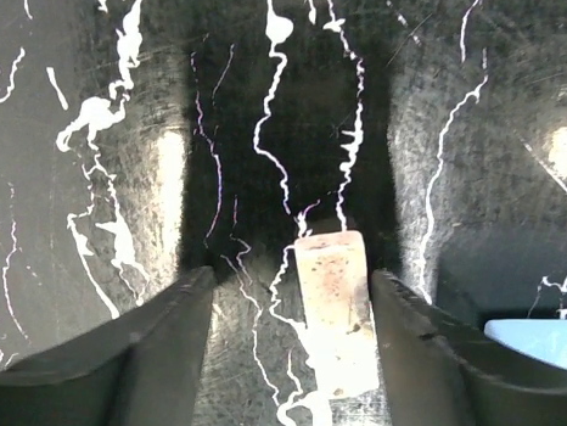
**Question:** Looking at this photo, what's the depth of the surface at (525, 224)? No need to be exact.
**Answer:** It's 15 centimeters away.

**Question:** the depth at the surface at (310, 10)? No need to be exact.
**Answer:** It's 13 centimeters away.

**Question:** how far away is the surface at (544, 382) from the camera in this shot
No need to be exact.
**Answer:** Its depth is about 6 centimeters.

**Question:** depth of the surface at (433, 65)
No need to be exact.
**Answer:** Close to 13 centimeters.

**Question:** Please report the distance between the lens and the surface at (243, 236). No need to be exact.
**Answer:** Close to 15 centimeters.

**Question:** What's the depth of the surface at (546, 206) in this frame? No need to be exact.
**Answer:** Approximately 14 centimeters.

